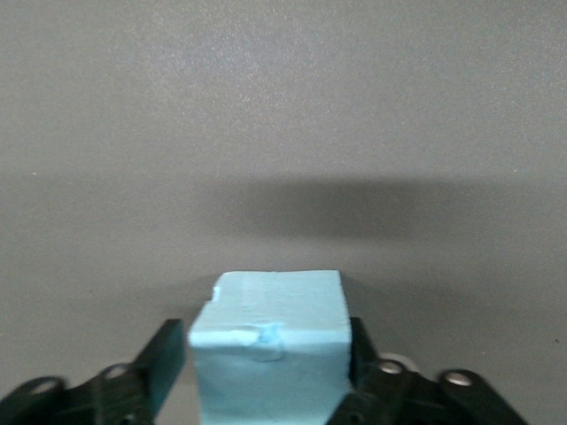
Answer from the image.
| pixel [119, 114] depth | 16.4cm. |
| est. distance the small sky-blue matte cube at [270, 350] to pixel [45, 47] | 17.0cm. |
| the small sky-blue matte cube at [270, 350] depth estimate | 12.3cm. |
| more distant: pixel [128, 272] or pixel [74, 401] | Pixel [128, 272]. |
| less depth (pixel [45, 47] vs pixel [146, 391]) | Pixel [146, 391]. |
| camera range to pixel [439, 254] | 17.0cm. |
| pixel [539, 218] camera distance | 16.3cm. |
